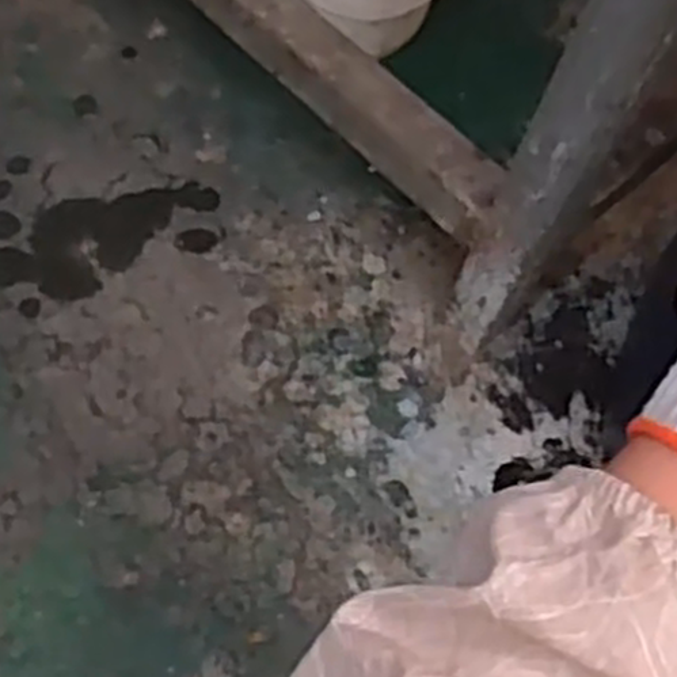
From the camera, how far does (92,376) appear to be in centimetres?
77.8

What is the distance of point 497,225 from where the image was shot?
2.308ft

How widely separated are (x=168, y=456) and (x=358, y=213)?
0.854 feet

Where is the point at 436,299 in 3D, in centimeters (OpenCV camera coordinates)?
(7.3, -3.0, 84.5)

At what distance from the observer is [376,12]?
0.912 meters

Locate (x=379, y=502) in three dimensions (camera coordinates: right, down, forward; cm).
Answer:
(2.7, 11.6, 77.1)

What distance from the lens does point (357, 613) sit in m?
0.372

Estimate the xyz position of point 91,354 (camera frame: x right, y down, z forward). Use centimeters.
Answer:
(-18.4, 1.2, 78.7)

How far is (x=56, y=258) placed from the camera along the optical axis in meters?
0.816

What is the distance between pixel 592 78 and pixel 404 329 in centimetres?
30.8

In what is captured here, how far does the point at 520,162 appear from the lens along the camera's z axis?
25.41 inches

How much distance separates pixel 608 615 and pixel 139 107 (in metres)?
0.682

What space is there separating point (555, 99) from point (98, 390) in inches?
14.93

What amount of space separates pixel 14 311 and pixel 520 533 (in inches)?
21.28

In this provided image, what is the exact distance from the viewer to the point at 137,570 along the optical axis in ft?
2.353

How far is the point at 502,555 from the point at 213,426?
1.476 feet

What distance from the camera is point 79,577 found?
71.0cm

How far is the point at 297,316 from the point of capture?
2.718 ft
